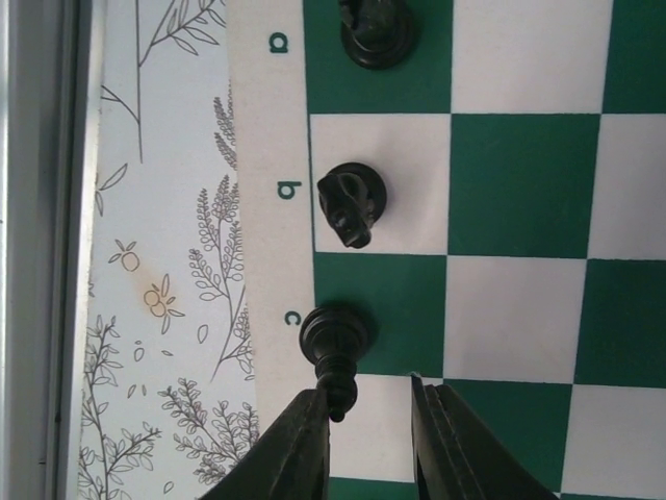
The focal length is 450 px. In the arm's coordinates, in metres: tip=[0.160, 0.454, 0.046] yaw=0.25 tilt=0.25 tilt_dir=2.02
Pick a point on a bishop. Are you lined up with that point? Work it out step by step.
Bishop: at (336, 338)
Spot straight below the gripper: (387, 345)
Gap right in the image ≈ -0.013 m
Gap up in the image ≈ 0.004 m
Image right, in the arm's axes = (cos(yaw), sin(yaw)) = (cos(0.25), sin(0.25)) = (0.969, 0.247)
Image up, in the arm's axes = (-sin(yaw), cos(yaw)) = (-0.247, 0.969)
Move = gap right × image right + gap up × image up = -0.013 × (0.969, 0.247) + 0.004 × (-0.247, 0.969) = (-0.014, 0.001) m
New position = tip + move = (0.160, 0.454) + (-0.014, 0.001) = (0.146, 0.455) m
Length of the move = √((-0.014)² + 0.001²) = 0.014 m
Lined up (within 0.02 m)? 0.014 < 0.02, so yes
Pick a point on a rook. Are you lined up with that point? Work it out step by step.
Rook: at (377, 31)
Spot straight below the gripper: (387, 345)
Gap right in the image ≈ 0.000 m
Gap up in the image ≈ 0.078 m
Image right, in the arm's axes = (cos(yaw), sin(yaw)) = (cos(0.25), sin(0.25)) = (0.969, 0.247)
Image up, in the arm's axes = (-sin(yaw), cos(yaw)) = (-0.247, 0.969)
Move = gap right × image right + gap up × image up = 0.000 × (0.969, 0.247) + 0.078 × (-0.247, 0.969) = (-0.019, 0.076) m
New position = tip + move = (0.160, 0.454) + (-0.019, 0.076) = (0.141, 0.530) m
Length of the move = √((-0.019)² + 0.076²) = 0.078 m
Lined up (within 0.02 m)? 0.078 ≥ 0.02, so no
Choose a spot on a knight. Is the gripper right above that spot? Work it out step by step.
Knight: at (351, 203)
Spot straight below the gripper: (387, 345)
Gap right in the image ≈ -0.005 m
Gap up in the image ≈ 0.044 m
Image right, in the arm's axes = (cos(yaw), sin(yaw)) = (cos(0.25), sin(0.25)) = (0.969, 0.247)
Image up, in the arm's axes = (-sin(yaw), cos(yaw)) = (-0.247, 0.969)
Move = gap right × image right + gap up × image up = -0.005 × (0.969, 0.247) + 0.044 × (-0.247, 0.969) = (-0.016, 0.041) m
New position = tip + move = (0.160, 0.454) + (-0.016, 0.041) = (0.144, 0.495) m
Length of the move = √((-0.016)² + 0.041²) = 0.044 m
Lined up (within 0.02 m)? 0.044 ≥ 0.02, so no
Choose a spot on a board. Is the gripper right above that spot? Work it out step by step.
Board: at (656, 188)
Spot straight below the gripper: (387, 345)
Gap right in the image ≈ 0.070 m
Gap up in the image ≈ 0.045 m
Image right, in the arm's axes = (cos(yaw), sin(yaw)) = (cos(0.25), sin(0.25)) = (0.969, 0.247)
Image up, in the arm's axes = (-sin(yaw), cos(yaw)) = (-0.247, 0.969)
Move = gap right × image right + gap up × image up = 0.070 × (0.969, 0.247) + 0.045 × (-0.247, 0.969) = (0.057, 0.061) m
New position = tip + move = (0.160, 0.454) + (0.057, 0.061) = (0.217, 0.515) m
Length of the move = √(0.057² + 0.061²) = 0.083 m
Lined up (within 0.02 m)? 0.083 ≥ 0.02, so no
